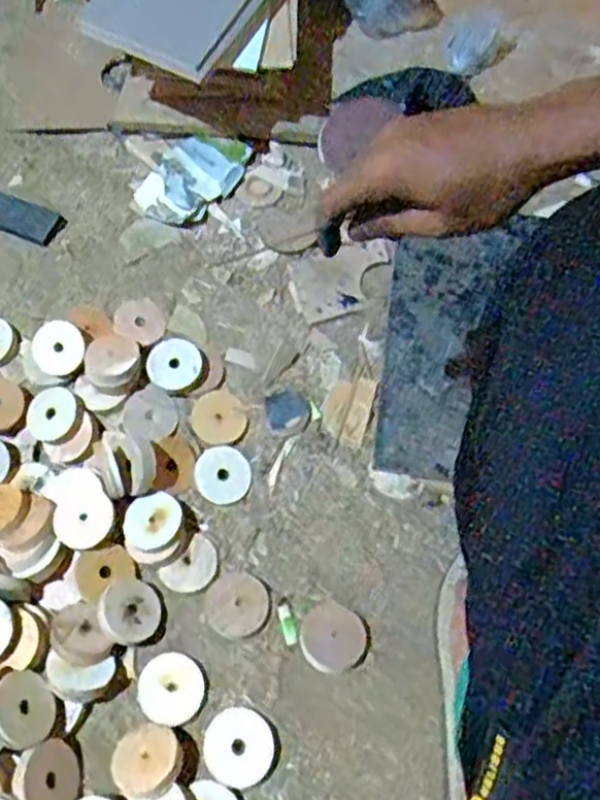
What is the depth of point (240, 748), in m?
0.539
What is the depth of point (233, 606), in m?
0.598
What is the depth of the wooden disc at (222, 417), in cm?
67.7
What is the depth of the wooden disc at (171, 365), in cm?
68.7
